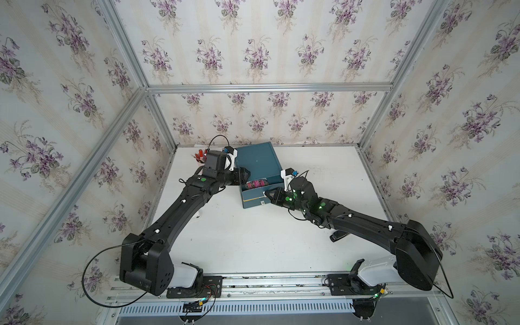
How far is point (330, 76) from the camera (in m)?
0.954
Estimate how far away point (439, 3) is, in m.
0.716
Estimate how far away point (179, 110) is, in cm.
106.6
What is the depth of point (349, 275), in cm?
67.6
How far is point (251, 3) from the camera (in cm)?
74.3
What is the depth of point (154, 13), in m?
0.749
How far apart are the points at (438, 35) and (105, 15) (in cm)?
123.8
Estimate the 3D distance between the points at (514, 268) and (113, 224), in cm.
128.3
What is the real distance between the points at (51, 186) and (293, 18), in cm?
98.1
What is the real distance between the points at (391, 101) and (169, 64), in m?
1.088
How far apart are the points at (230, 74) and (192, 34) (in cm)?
21.4
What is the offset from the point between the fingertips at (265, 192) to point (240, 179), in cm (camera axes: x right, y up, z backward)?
-9.0, 5.9, 7.6
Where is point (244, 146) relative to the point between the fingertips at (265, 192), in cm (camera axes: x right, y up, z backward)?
-9.3, 19.4, -11.0
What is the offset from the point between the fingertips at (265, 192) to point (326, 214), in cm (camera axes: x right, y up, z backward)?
17.6, -3.3, 21.5
